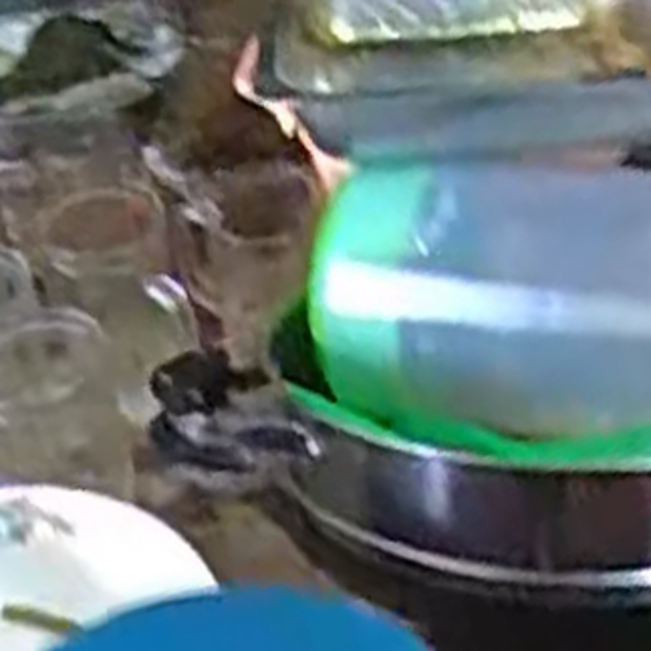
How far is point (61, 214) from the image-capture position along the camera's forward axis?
0.905 meters

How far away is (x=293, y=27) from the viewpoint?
1015mm

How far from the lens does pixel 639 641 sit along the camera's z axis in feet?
2.290

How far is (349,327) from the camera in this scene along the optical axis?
796 mm

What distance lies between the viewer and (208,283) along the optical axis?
98.5 cm

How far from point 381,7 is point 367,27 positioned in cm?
3.2

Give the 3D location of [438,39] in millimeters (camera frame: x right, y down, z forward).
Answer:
(77, -194, 1017)

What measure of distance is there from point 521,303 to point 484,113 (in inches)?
5.84

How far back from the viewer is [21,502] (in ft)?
2.136

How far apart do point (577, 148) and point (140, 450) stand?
0.962 feet

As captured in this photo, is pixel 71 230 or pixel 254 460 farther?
pixel 71 230

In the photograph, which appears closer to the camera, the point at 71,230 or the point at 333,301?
the point at 333,301

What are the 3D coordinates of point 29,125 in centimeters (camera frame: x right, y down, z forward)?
(-21.6, -14.5, 109.2)

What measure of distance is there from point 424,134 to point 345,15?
0.796ft

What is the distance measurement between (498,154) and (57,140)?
0.390 m

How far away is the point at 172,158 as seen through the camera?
1101 millimetres

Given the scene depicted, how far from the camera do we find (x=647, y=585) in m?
0.690

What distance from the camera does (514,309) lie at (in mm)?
728

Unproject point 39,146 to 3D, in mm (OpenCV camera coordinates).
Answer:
(-209, -131, 1094)

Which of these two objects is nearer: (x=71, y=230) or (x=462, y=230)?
(x=462, y=230)

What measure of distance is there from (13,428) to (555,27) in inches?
18.41
